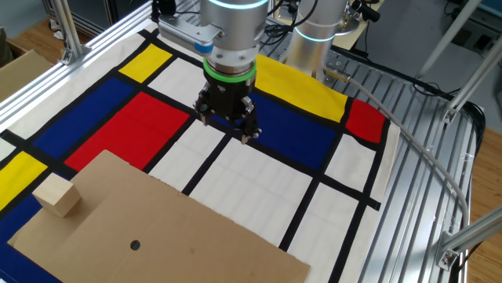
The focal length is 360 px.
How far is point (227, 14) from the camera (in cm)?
48.1
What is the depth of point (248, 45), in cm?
52.9
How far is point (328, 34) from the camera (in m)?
1.007
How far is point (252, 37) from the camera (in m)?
0.522
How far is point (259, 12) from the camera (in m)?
0.496
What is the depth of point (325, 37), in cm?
101.3
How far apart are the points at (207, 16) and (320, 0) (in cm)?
52.9
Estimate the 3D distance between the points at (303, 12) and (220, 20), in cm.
56.3
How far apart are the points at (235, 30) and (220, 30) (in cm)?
2.3
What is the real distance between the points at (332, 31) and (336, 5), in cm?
8.5
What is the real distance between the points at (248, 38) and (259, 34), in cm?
2.2
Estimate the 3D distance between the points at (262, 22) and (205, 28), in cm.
8.3
